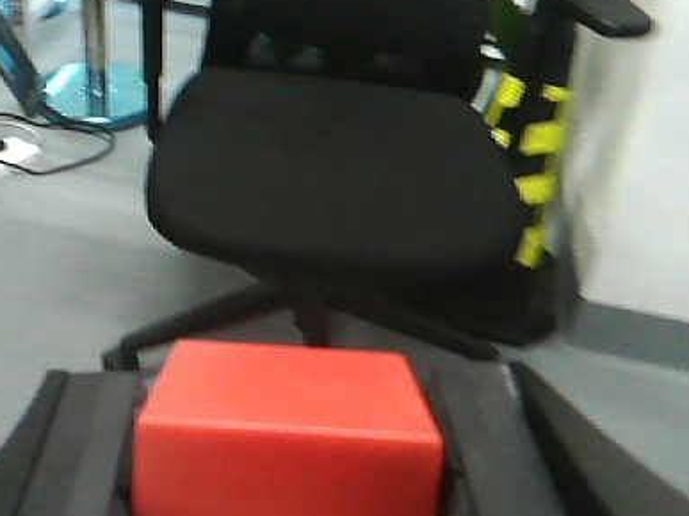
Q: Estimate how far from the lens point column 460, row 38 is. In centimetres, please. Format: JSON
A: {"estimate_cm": 136}
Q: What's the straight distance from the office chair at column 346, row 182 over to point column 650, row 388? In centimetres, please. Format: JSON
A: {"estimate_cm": 71}
